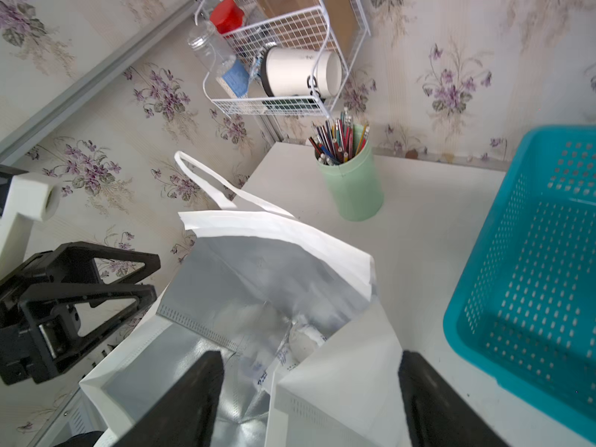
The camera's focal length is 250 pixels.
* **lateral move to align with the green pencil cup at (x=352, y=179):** Right 0.078 m.
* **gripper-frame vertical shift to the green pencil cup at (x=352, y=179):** Down 0.048 m.
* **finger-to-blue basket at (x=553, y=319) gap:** 0.409 m.
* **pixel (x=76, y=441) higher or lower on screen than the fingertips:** Lower.
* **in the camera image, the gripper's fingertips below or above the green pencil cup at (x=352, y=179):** Below.
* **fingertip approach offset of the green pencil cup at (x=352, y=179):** 0.368 m.
